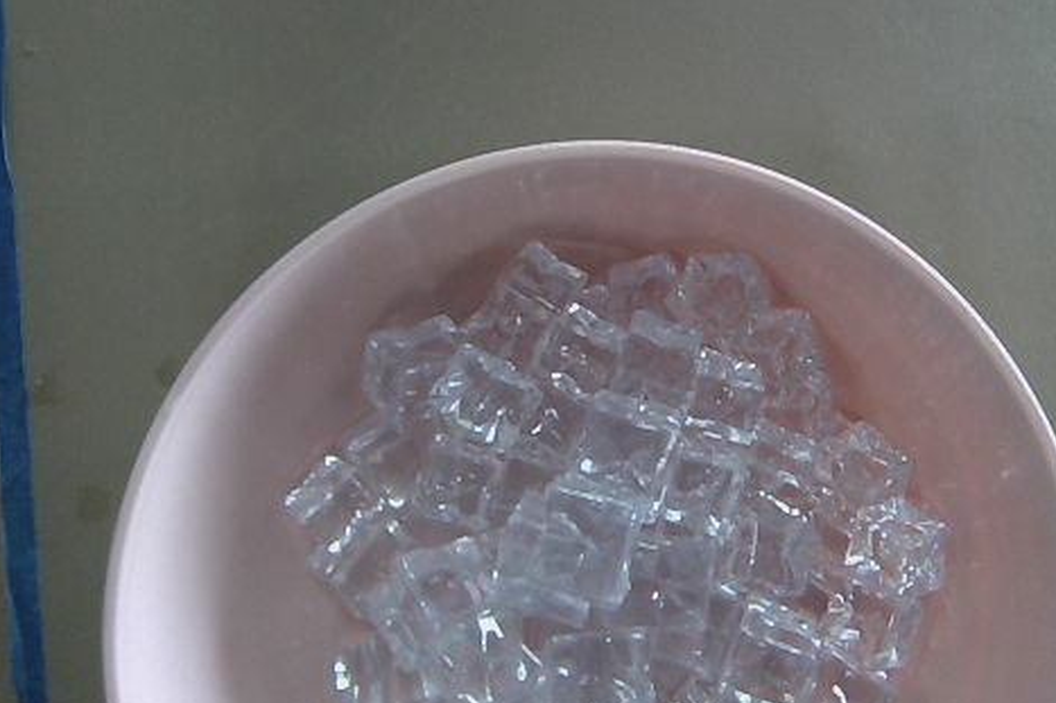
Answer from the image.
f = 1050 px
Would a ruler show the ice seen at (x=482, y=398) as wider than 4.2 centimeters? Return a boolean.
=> false
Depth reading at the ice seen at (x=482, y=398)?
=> 27.1 centimeters
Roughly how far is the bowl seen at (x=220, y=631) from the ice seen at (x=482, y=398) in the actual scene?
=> 8.2 centimeters
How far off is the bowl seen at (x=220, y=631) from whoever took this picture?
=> 25.0 centimeters
